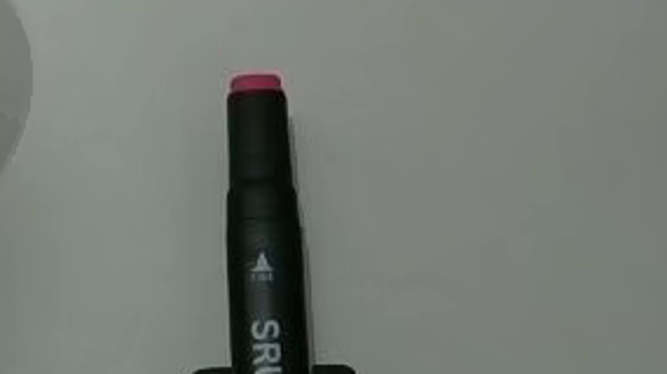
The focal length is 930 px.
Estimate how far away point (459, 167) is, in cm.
21.8
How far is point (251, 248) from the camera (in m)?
0.174
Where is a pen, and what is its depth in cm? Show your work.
Pixel: (263, 241)
Edges: (230, 332), (307, 327)
Apparent size = √((307 - 230)² + (332 - 327)²) = 77 px
Physical size ≈ 1.4 cm
Distance = focal length · physical size / apparent size = 930 · 1.4 / 77 = 16.9 cm
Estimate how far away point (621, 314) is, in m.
0.198
